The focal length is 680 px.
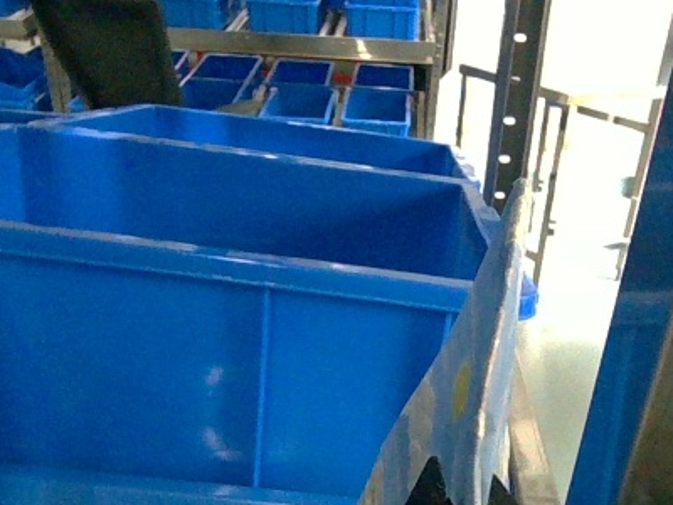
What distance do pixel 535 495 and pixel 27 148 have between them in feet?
1.956

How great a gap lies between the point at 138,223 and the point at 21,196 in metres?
0.119

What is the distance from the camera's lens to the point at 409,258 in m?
0.712

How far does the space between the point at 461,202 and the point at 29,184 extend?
17.47 inches

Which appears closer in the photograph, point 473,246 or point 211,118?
point 473,246

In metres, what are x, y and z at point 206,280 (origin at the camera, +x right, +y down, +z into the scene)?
(-0.069, 0.016, 0.367)

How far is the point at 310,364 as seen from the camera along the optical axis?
37.5 centimetres

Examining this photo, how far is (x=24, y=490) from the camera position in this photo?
15.95 inches

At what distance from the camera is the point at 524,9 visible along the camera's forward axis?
2.766ft

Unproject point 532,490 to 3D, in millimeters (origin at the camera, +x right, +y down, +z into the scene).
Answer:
(134, 164, 438)

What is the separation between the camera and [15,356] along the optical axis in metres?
0.393

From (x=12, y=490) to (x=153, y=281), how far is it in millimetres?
163

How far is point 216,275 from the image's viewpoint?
362mm

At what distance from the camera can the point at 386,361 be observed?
371 millimetres

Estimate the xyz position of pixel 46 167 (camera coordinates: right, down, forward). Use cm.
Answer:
(-29.5, -8.5, 72.7)

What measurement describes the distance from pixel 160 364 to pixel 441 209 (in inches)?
15.36

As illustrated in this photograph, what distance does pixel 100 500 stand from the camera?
400 mm

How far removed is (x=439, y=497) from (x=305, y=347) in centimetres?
29.3

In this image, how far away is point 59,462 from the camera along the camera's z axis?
414 millimetres
